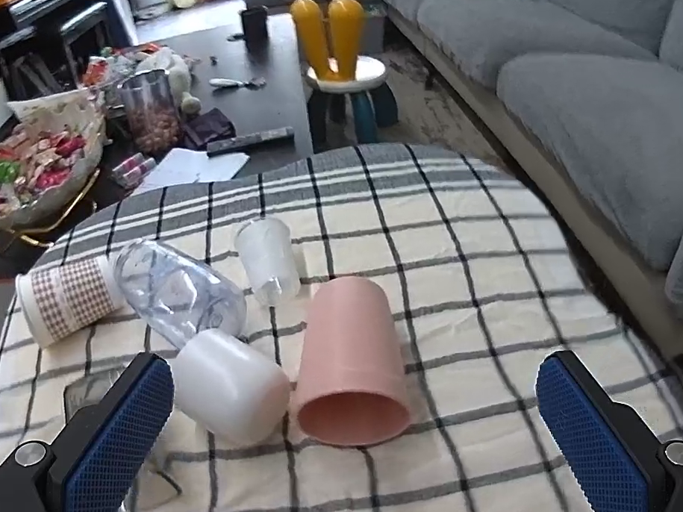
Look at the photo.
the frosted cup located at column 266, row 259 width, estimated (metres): 0.049
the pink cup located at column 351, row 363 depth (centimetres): 26.9
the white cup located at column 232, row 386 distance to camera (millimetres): 270
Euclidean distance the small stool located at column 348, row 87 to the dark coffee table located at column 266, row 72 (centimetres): 34.0
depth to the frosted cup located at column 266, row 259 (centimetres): 38.3
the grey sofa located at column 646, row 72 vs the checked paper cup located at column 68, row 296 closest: checked paper cup
